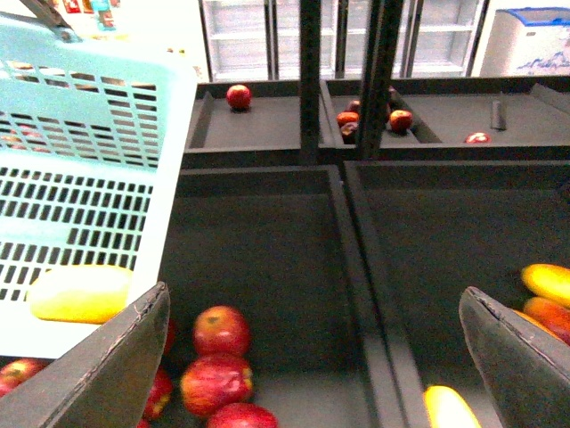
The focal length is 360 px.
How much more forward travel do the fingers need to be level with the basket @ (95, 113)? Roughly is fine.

I'd say 322 millimetres.

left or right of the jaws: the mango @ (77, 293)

Pretty sure it's left.

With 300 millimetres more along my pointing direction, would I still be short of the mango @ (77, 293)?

no

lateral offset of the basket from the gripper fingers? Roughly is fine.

Something like 221 millimetres left.

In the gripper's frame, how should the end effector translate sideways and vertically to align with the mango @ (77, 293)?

Move 223 millimetres left and 180 millimetres down.

